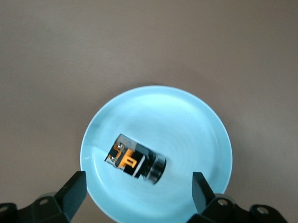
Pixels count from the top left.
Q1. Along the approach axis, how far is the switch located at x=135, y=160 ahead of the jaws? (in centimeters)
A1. 4.0 centimeters ahead.

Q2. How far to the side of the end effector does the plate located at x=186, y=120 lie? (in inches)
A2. 2.2 inches right.

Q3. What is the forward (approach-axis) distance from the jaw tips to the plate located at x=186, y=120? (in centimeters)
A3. About 6.8 centimeters, forward only.

